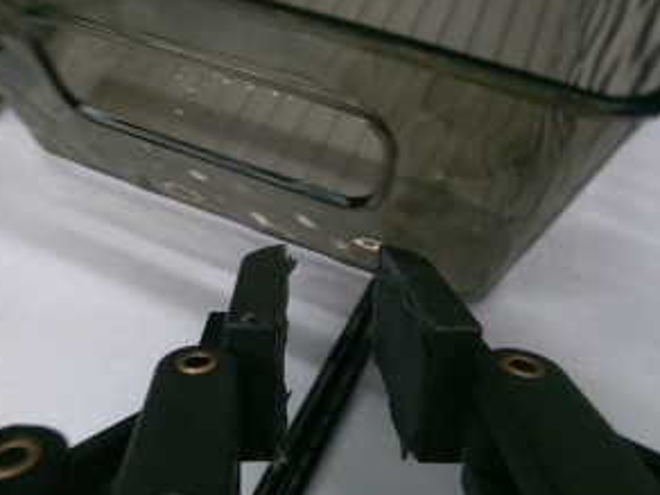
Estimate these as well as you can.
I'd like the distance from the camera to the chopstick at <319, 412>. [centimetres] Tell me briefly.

I'd say 12.0 cm.

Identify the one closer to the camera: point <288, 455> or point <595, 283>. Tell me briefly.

Should be point <288, 455>.

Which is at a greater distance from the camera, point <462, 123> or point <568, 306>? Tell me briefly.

Point <568, 306>, it's more distant.

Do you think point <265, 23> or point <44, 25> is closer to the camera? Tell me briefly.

Going with point <265, 23>.

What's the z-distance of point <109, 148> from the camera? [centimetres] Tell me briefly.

Close to 13.4 cm.

